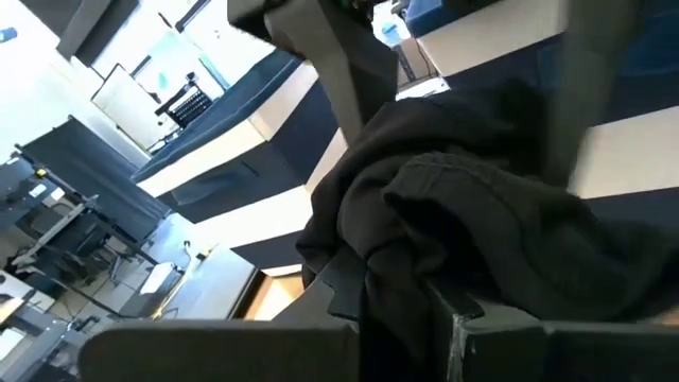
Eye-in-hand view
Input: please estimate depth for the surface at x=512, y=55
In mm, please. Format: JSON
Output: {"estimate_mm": 180}
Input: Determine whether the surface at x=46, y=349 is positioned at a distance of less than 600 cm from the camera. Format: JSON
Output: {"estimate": true}
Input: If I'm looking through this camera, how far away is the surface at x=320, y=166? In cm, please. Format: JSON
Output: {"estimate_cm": 41.0}
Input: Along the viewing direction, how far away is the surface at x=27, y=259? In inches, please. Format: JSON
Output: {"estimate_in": 98.2}
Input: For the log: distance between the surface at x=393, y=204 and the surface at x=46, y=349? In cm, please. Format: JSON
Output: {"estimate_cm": 335.8}
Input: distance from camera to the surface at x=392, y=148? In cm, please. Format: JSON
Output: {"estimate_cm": 10.1}
